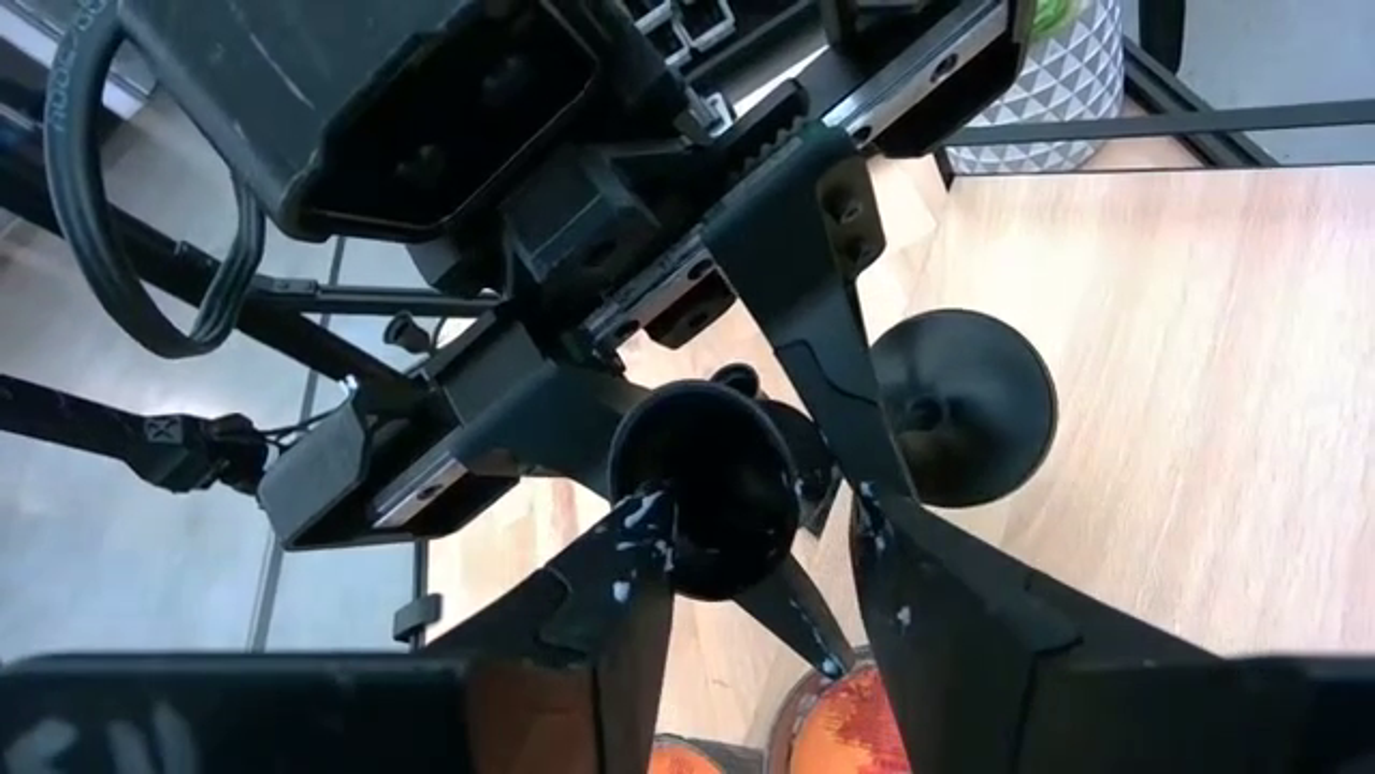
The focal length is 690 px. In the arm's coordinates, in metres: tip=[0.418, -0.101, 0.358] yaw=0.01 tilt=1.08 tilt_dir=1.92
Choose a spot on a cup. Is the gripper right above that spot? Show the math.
Cup: pixel (699, 484)
Spot straight below the gripper: (1014, 725)
Error right in the image ≈ -0.007 m
Error up in the image ≈ 0.004 m
Image right, in the arm's axes = (cos(yaw), sin(yaw)) = (cos(0.01), sin(0.01)) = (1.000, 0.010)
Image up, in the arm's axes = (-sin(yaw), cos(yaw)) = (-0.010, 1.000)
Move = error right · image right + error up · image up = -0.007 · (1.000, 0.010) + 0.004 · (-0.010, 1.000) = (-0.007, 0.004) m
Goal = tip + move = (0.418, -0.101) + (-0.007, 0.004) = (0.411, -0.097) m
Length of the move = √((-0.007)² + 0.004²) = 0.008 m
Lined up (within 0.02 m)? 0.008 < 0.02, so yes
